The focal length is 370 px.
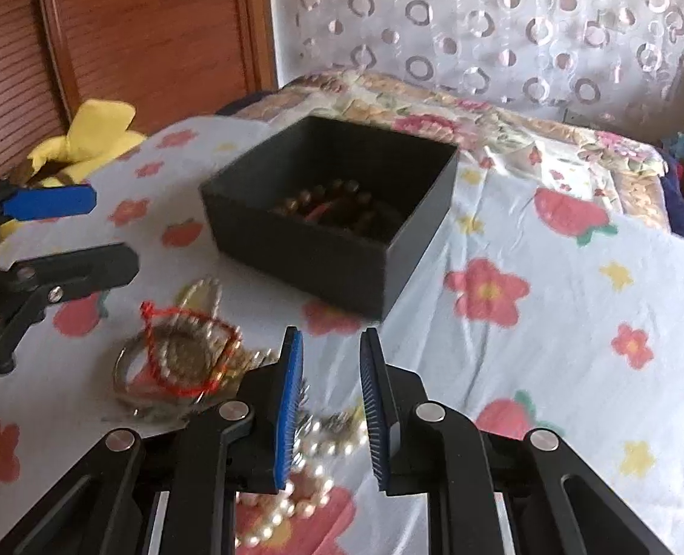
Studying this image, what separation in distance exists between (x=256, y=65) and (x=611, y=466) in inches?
56.93

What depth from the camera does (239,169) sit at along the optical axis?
0.778 ft

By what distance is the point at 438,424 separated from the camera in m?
0.079

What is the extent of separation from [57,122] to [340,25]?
1693mm

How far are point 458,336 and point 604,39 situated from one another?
6.496 ft

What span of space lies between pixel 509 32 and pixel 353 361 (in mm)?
1958

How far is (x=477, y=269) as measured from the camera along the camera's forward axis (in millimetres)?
236

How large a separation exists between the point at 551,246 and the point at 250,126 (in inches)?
13.88

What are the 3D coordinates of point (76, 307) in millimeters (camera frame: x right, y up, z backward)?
(-190, -25, -219)

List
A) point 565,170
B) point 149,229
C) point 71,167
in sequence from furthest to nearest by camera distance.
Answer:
1. point 565,170
2. point 71,167
3. point 149,229

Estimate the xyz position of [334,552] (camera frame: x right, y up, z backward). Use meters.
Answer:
(-0.002, -0.115, -0.125)

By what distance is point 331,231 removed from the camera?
177 millimetres

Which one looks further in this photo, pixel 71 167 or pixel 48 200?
pixel 71 167

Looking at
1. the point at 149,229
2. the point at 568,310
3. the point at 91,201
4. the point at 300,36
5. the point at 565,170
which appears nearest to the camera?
the point at 91,201

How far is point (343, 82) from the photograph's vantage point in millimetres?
1180

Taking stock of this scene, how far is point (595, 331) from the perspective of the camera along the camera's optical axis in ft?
0.634

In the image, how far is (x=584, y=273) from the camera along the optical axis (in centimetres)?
22.8

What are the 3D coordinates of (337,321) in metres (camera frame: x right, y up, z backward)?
(-0.003, -0.025, -0.211)

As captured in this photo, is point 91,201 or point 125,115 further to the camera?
point 125,115

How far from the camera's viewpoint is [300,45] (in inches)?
76.21

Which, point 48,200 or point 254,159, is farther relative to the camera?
point 254,159

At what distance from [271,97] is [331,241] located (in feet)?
3.748

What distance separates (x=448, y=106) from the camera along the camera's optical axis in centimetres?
114.3
